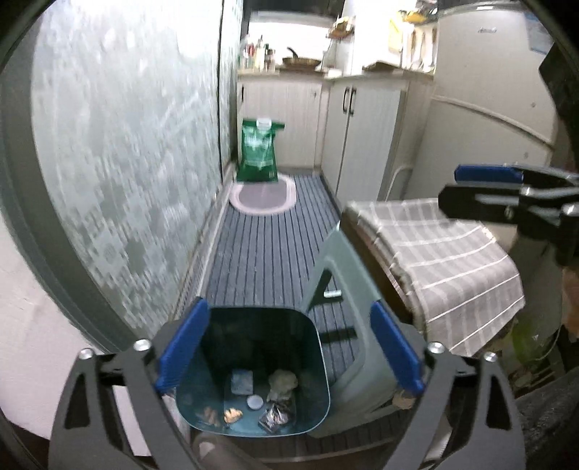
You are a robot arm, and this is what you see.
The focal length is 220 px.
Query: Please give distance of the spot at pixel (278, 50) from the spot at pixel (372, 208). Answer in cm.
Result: It comes to 171.0 cm.
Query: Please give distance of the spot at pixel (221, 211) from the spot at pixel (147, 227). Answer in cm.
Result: It comes to 64.9 cm.
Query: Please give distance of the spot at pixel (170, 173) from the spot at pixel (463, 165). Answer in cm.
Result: It comes to 56.2 cm.
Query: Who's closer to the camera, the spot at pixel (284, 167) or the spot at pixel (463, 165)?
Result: Going with the spot at pixel (463, 165).
